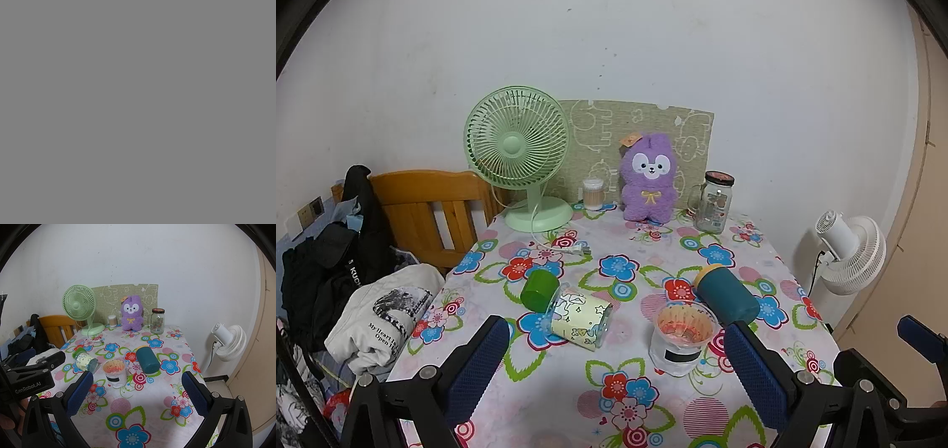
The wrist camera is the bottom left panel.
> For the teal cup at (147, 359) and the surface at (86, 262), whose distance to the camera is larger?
the surface at (86, 262)
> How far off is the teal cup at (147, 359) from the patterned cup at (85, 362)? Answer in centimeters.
approximately 21.7 centimeters
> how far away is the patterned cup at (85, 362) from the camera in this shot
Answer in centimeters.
approximately 33.4 centimeters
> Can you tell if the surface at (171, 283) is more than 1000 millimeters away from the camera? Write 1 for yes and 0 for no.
0
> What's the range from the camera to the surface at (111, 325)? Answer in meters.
approximately 0.719 meters
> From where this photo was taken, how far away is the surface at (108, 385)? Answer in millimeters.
approximately 323 millimeters
